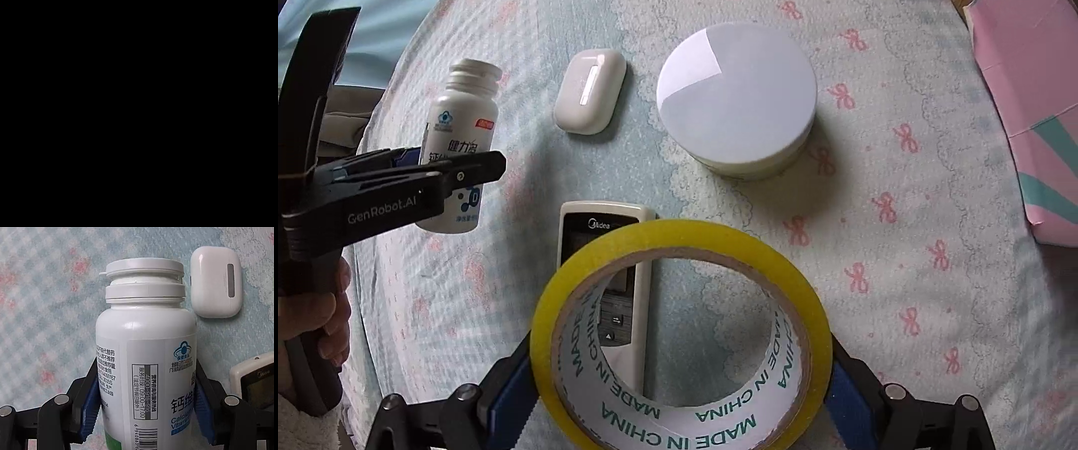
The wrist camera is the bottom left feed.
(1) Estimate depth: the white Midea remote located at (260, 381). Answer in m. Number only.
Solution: 0.148
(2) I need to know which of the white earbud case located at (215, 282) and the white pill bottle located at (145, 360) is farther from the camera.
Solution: white earbud case
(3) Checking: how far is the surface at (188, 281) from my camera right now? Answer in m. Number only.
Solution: 0.154
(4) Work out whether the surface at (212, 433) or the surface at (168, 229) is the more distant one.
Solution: surface at (168, 229)
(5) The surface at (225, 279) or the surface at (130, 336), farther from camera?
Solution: surface at (225, 279)
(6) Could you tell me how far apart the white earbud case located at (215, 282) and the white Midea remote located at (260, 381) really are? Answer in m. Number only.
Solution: 0.095
